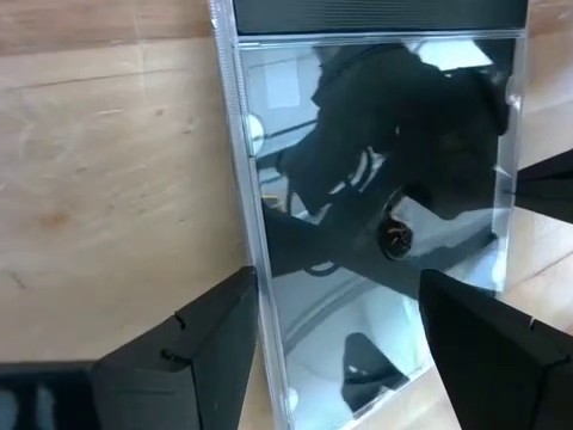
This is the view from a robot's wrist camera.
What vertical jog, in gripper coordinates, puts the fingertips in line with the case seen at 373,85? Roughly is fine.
up by 5 centimetres

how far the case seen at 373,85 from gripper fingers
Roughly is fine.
about 6 centimetres

